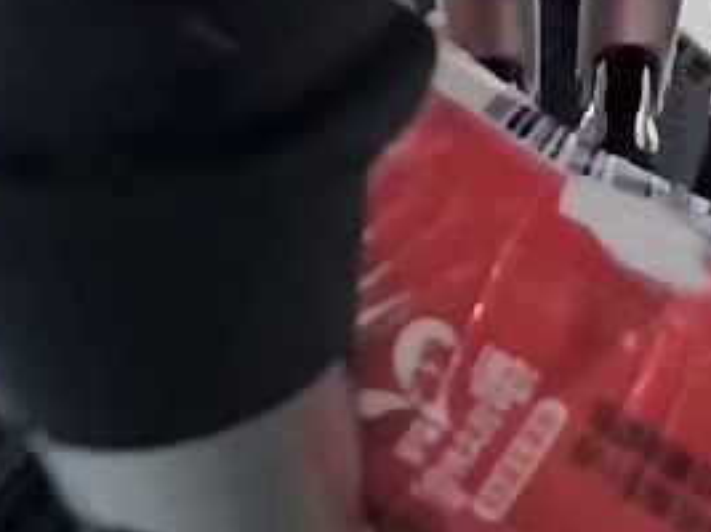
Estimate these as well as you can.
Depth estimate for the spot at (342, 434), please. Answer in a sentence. Seen from the camera, the spot at (342, 434) lies at a depth of 8.0 centimeters.
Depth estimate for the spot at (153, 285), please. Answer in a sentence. Seen from the camera, the spot at (153, 285) lies at a depth of 6.1 centimeters.
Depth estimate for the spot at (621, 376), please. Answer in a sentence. Seen from the camera, the spot at (621, 376) lies at a depth of 8.5 centimeters.
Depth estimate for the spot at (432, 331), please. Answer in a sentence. Seen from the camera, the spot at (432, 331) lies at a depth of 8.9 centimeters.
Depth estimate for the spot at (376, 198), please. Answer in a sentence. Seen from the camera, the spot at (376, 198) lies at a depth of 9.1 centimeters.
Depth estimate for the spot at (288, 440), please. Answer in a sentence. Seen from the camera, the spot at (288, 440) lies at a depth of 7.5 centimeters.
